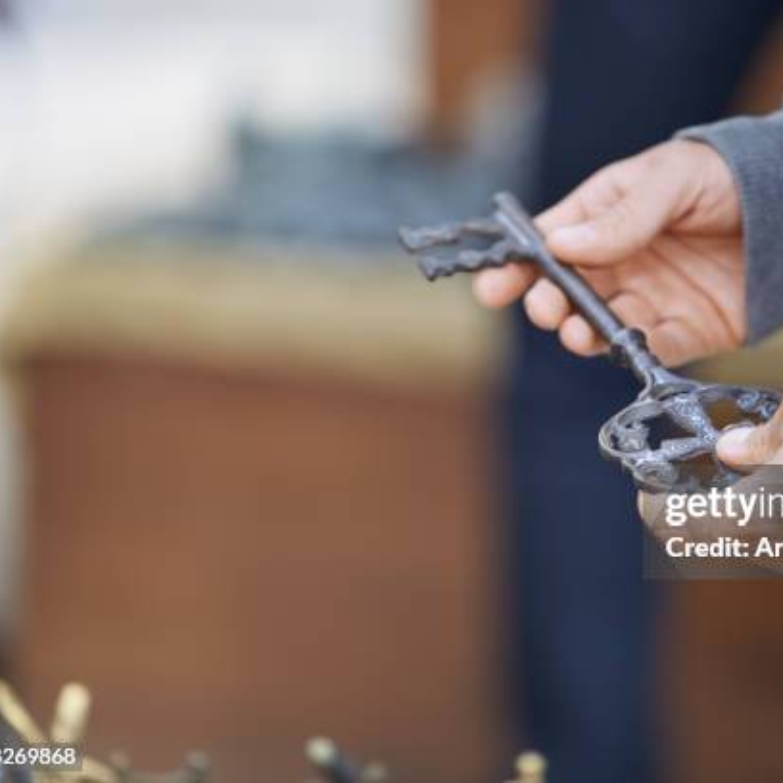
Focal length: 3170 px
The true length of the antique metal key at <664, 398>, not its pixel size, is 0.6 feet.
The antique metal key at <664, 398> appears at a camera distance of 4.8 feet.
